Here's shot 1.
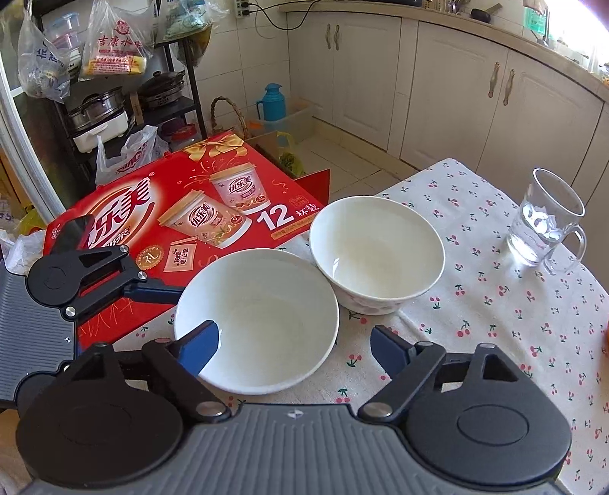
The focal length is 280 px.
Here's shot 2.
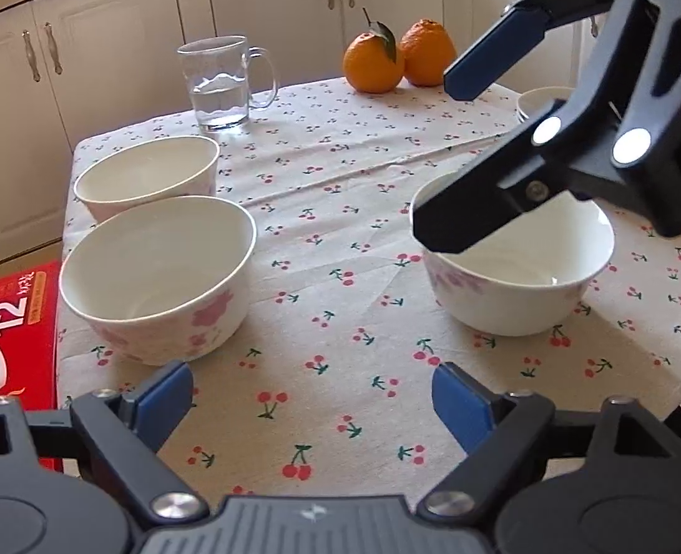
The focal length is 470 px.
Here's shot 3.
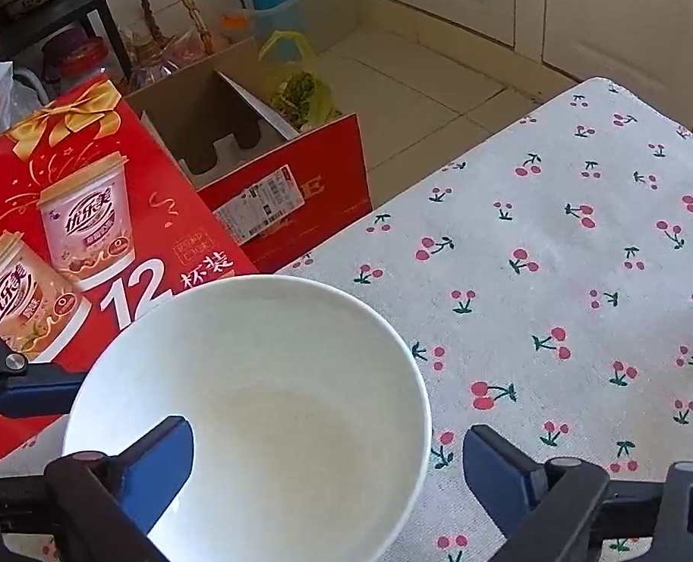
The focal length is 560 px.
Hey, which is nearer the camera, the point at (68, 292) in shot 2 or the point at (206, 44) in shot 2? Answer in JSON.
{"answer": "point at (68, 292) in shot 2"}
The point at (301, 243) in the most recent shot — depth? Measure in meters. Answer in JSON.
{"answer_m": 0.755}
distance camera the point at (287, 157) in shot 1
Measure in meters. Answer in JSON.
{"answer_m": 1.267}
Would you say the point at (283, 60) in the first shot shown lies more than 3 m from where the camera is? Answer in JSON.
{"answer": false}
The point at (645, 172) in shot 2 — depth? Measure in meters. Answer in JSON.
{"answer_m": 0.056}
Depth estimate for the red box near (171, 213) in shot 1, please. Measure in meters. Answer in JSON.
{"answer_m": 0.375}
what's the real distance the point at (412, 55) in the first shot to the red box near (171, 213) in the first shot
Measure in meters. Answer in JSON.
{"answer_m": 1.109}
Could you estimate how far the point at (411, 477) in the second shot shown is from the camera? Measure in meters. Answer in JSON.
{"answer_m": 0.180}
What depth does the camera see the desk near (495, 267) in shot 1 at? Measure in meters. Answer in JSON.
{"answer_m": 0.261}
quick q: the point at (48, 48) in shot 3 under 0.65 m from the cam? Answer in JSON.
{"answer": false}
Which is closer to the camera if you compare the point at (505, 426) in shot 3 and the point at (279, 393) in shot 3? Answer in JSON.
{"answer": "point at (279, 393) in shot 3"}
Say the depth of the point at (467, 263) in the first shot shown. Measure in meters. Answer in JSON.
{"answer_m": 0.265}
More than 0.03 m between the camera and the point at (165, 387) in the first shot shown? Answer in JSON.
{"answer": true}
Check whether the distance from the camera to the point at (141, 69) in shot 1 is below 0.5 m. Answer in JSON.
{"answer": false}
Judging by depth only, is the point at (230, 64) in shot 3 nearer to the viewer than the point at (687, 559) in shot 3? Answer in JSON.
{"answer": false}
